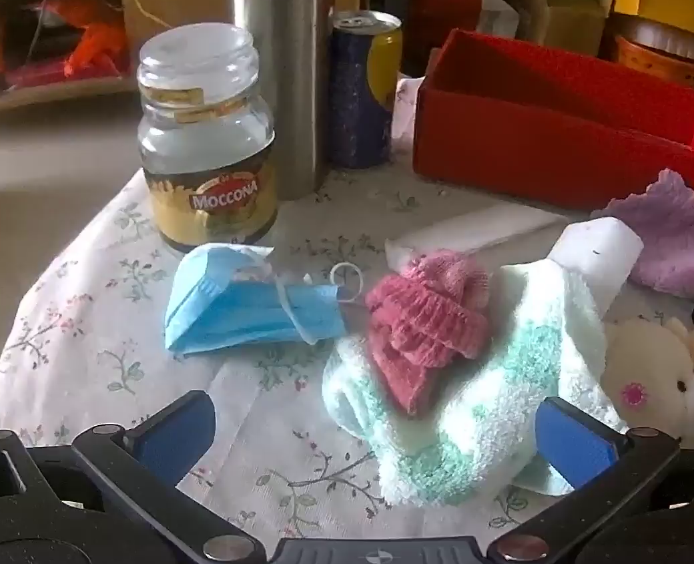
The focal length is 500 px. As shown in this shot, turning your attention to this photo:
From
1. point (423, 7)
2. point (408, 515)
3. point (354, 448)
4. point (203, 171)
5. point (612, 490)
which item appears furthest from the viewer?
point (423, 7)

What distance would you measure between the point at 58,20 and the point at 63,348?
0.858 meters

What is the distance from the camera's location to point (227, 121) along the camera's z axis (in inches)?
9.27

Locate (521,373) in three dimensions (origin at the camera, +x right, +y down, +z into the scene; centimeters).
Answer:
(6.6, 3.5, 18.0)

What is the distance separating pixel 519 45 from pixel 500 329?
34.9 cm

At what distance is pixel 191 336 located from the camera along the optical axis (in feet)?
0.804

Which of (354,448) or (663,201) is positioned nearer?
(354,448)

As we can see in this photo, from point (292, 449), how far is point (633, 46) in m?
0.863

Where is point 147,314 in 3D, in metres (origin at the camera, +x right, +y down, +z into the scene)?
(-0.114, 0.018, 0.269)

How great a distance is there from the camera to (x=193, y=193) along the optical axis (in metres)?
0.252

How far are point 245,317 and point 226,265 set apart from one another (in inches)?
1.21

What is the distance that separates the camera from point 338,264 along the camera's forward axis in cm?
30.1

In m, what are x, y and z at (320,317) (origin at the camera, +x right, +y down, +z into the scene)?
(-0.012, 0.016, 0.229)

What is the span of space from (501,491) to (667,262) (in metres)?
0.199

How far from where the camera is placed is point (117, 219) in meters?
0.327

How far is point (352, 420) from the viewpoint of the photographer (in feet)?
0.731

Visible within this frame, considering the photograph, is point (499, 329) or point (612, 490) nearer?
point (612, 490)

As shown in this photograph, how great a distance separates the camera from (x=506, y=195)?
1.156 ft

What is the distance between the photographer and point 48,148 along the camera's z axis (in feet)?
2.949

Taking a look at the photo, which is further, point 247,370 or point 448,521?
point 247,370

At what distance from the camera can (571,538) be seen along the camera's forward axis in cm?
5.9

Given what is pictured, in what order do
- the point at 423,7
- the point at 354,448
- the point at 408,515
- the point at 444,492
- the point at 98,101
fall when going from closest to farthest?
the point at 444,492
the point at 408,515
the point at 354,448
the point at 423,7
the point at 98,101

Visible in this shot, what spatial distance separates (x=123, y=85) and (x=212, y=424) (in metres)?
0.896
